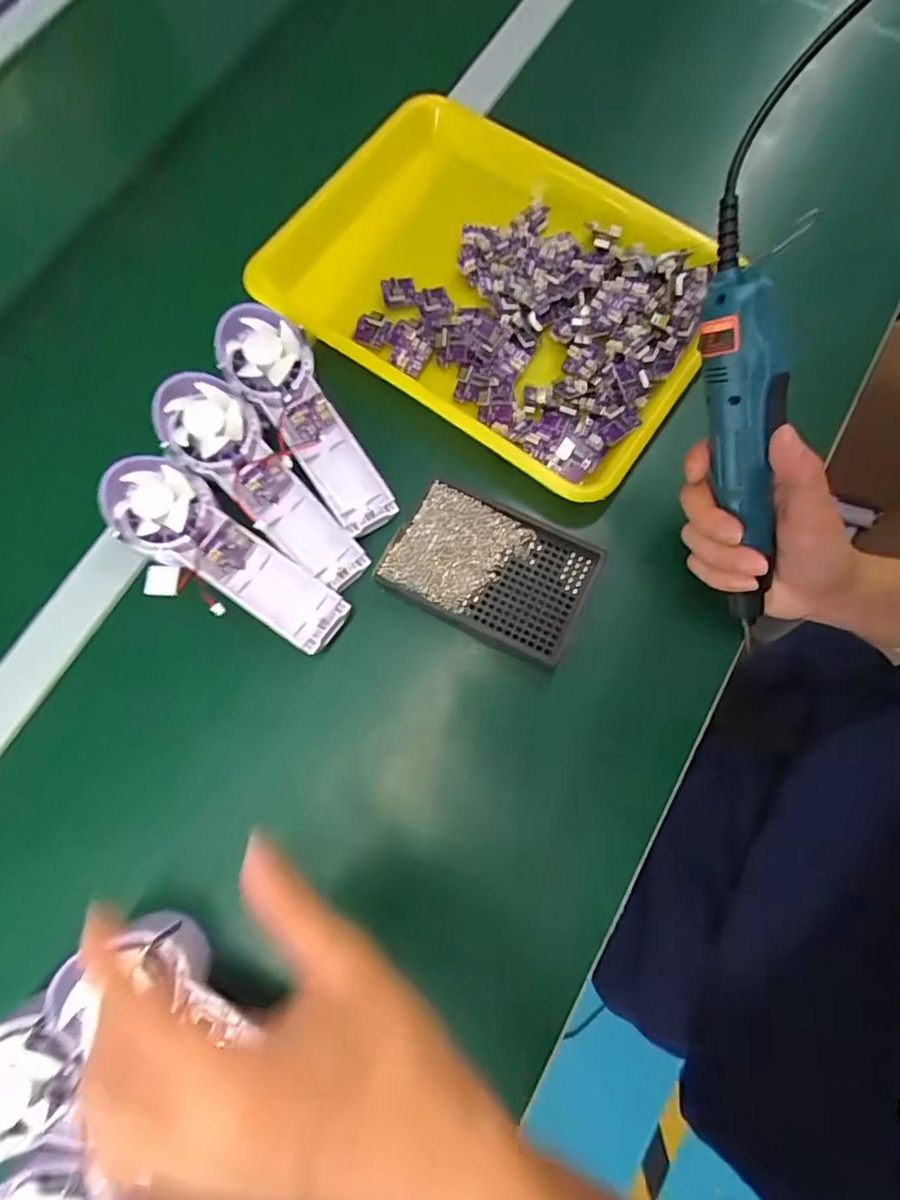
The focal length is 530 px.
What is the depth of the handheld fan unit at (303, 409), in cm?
38.9
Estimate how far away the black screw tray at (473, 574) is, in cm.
37.0
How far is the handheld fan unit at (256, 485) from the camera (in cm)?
38.2
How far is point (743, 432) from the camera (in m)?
0.297
